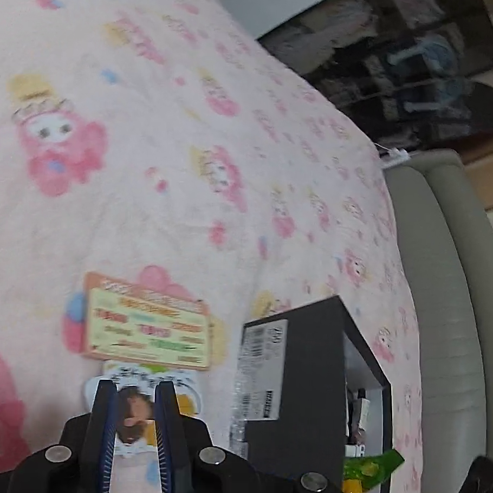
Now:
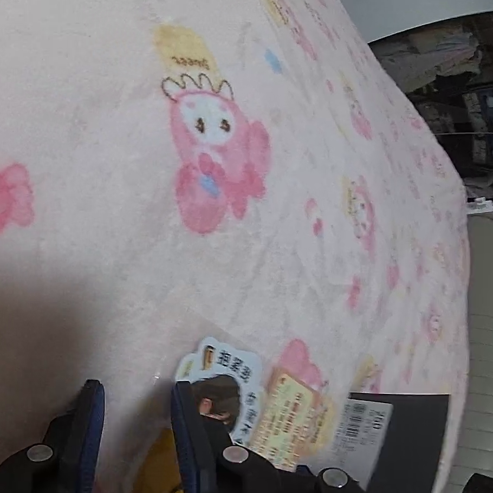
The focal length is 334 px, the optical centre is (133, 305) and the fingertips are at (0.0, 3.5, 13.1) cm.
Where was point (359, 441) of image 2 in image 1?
[265, 358]
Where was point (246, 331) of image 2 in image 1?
[100, 257]
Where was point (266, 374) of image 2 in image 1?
[124, 289]
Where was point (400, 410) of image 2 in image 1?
[295, 321]
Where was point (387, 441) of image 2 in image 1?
[288, 350]
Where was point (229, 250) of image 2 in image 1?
[78, 204]
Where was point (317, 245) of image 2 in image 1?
[163, 198]
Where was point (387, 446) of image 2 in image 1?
[290, 355]
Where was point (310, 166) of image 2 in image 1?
[148, 144]
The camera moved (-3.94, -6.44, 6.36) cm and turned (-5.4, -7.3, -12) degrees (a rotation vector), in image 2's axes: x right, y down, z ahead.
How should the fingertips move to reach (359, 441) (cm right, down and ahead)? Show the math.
In image 1: (265, 358)
Lens distortion: too large to triangulate
Estimated depth ~ 21.7 cm
Right of the camera ~ 19.1 cm
Down from the camera ~ 11.5 cm
From the fingertips = (right, down, depth) - fingertips = (19.1, 11.5, 21.7) - (0.0, 3.5, 13.1) = (19.1, 8.0, 8.6) cm
Is that point where the fingertips would close? no
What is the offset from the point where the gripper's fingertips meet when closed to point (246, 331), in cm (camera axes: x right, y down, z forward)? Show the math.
In image 1: (100, 257)
Lens distortion: small
With the camera's turn undone = (100, 257) rotated by (5.4, 7.3, 12) degrees = (156, 223)
Disparity in y = 223 - 331 = -108 px
Pixels from centre = 223 - 305 = -82 px
Depth = (focal length * move down - pixels from centre * move ahead) / disparity = (334 * (-6.44) - (-82) * 6.36) / (-108) = (-2150.96 - (-521.52)) / (-108) = -1629.44 / (-108) = 15.1 cm
Right of the camera ~ 5.3 cm
Down from the camera ~ 1.2 cm
From the fingertips = (right, down, depth) - fingertips = (5.3, 1.2, 15.1) - (0.0, 3.5, 13.1) = (5.3, -2.3, 2.0) cm
Is that point where the fingertips would close? no
